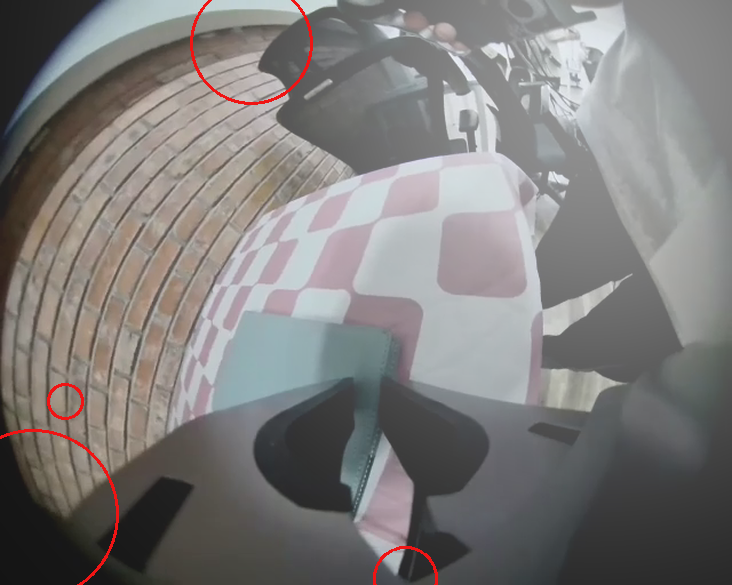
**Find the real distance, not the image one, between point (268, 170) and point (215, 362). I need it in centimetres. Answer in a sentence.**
It comes to 58.9 centimeters.

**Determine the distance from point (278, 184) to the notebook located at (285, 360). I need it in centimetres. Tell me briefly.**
Just about 62.3 centimeters.

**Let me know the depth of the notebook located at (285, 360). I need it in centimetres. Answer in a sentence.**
It's roughly 14.0 centimeters from the lens.

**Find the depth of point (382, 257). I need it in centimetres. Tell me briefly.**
Around 15.7 centimeters.

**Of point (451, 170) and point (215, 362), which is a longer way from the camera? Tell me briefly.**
point (215, 362)

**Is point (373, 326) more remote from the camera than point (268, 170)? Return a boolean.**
False

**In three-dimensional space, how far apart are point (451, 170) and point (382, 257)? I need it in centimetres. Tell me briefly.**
Best guess: 14.8 centimeters.

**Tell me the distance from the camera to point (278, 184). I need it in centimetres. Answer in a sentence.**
Its depth is about 50.8 centimeters.

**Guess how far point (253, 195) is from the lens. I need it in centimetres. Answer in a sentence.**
That's 44.2 centimeters.

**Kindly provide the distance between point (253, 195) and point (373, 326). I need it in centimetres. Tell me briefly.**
Best guess: 58.0 centimeters.

